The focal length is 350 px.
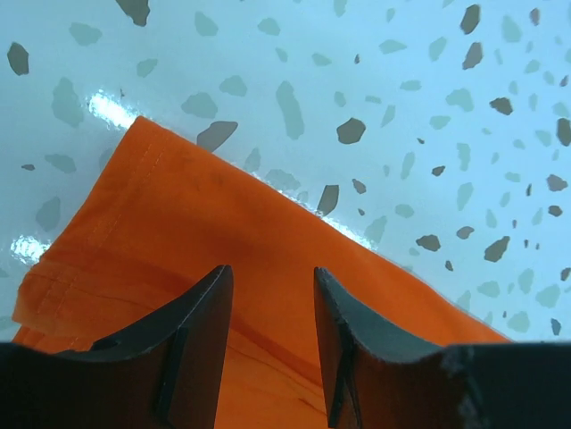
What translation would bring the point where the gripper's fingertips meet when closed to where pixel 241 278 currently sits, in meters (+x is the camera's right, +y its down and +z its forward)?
(-0.019, 0.009, 0.040)

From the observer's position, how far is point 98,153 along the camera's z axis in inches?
6.70

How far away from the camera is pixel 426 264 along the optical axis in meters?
0.231

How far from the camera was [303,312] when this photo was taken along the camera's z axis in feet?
0.654

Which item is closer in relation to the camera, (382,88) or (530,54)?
(382,88)

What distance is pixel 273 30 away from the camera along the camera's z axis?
7.40 inches

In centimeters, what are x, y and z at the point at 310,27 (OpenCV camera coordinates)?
(1.0, -10.6, 19.3)

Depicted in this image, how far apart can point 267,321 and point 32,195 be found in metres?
0.133

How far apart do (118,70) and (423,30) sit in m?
0.178

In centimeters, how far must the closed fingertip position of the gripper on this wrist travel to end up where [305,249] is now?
5.0

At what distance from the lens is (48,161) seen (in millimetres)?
164

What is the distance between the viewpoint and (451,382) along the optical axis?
0.034m

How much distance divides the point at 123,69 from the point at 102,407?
166 millimetres

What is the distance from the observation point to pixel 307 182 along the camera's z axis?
0.202 meters

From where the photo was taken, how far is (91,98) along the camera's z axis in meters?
0.167

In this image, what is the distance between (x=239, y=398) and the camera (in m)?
0.195

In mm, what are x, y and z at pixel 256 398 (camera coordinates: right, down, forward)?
(-20, 103, 198)

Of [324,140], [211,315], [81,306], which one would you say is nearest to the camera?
[211,315]

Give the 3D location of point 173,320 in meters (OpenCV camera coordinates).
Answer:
(-0.030, 0.026, 0.087)

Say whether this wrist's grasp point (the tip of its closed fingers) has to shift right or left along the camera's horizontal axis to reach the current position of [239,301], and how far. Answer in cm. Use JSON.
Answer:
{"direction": "left", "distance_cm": 2.0}

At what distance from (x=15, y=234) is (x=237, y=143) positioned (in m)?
0.116

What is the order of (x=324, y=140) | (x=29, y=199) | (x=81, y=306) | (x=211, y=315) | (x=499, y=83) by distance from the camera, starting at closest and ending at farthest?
(x=211, y=315) < (x=81, y=306) < (x=29, y=199) < (x=324, y=140) < (x=499, y=83)

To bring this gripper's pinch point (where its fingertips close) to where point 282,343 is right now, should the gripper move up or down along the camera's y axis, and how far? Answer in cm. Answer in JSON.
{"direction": "down", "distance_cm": 4.7}

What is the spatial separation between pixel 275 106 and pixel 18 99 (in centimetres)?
12.2

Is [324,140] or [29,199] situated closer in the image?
[29,199]

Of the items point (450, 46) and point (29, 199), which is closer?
point (29, 199)

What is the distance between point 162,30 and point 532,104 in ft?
0.805
